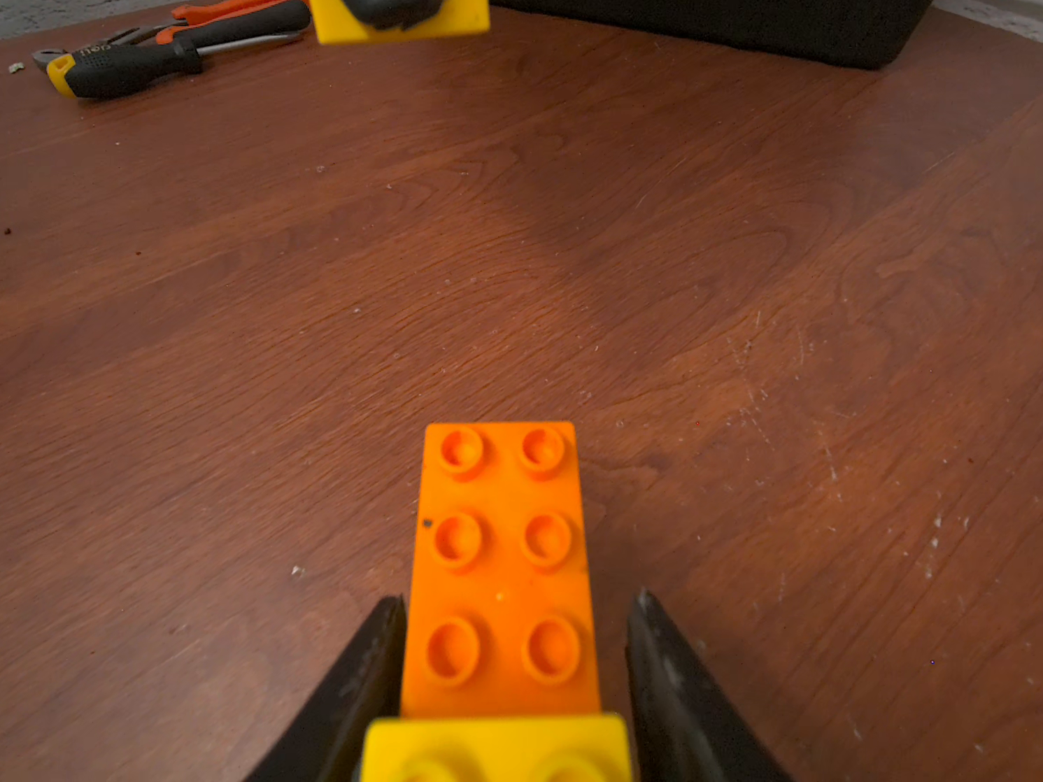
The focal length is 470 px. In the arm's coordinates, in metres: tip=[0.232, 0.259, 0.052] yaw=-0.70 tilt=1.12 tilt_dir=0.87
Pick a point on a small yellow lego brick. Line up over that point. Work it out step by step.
Small yellow lego brick: pixel (456, 742)
Going straight down, the gripper lands at: (523, 622)
Gap right in the picture: about -0.009 m
Gap up in the picture: about -0.018 m
Picture right, in the arm's axes = (cos(yaw), sin(yaw)) = (cos(-0.70), sin(-0.70)) = (0.765, -0.644)
Picture up, in the arm's axes = (-sin(yaw), cos(yaw)) = (0.644, 0.765)
Move = gap right * picture right + gap up * picture up = -0.009 * (0.765, -0.644) + (-0.018) * (0.644, 0.765) = (-0.018, -0.008) m
Goal = tip + move = (0.232, 0.259) + (-0.018, -0.008) = (0.214, 0.251) m
Distance to move = sqrt((-0.018)^2 + (-0.008)^2) = 0.01970 m
Lined up before the move (within 0.02 m)? 0.01970 < 0.02, so yes
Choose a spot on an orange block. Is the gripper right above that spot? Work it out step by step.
Orange block: pixel (498, 655)
Going straight down, the gripper lands at: (523, 622)
Gap right in the picture: about -0.004 m
Gap up in the picture: about -0.008 m
Picture right, in the arm's axes = (cos(yaw), sin(yaw)) = (cos(-0.70), sin(-0.70)) = (0.765, -0.644)
Picture up, in the arm's axes = (-sin(yaw), cos(yaw)) = (0.644, 0.765)
Move = gap right * picture right + gap up * picture up = -0.004 * (0.765, -0.644) + (-0.008) * (0.644, 0.765) = (-0.008, -0.004) m
Goal = tip + move = (0.232, 0.259) + (-0.008, -0.004) = (0.224, 0.255) m
Distance to move = sqrt((-0.008)^2 + (-0.004)^2) = 0.009 m
Lined up (within 0.02 m)? 0.009 < 0.02, so yes
